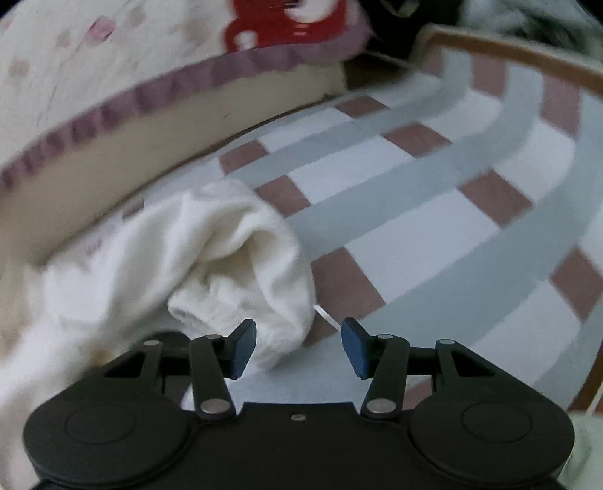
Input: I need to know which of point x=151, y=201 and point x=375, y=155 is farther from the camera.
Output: Point x=151, y=201 sits farther back.
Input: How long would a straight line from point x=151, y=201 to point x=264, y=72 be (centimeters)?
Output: Just about 27.2 centimetres.
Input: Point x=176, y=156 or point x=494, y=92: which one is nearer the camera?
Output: Point x=494, y=92 sits closer.
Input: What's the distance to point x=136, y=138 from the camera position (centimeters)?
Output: Roughly 36.1 centimetres.
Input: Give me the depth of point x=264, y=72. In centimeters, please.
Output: 37.4 centimetres, roughly.
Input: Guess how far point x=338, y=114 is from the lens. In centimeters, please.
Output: Somewhere near 39.8 centimetres.
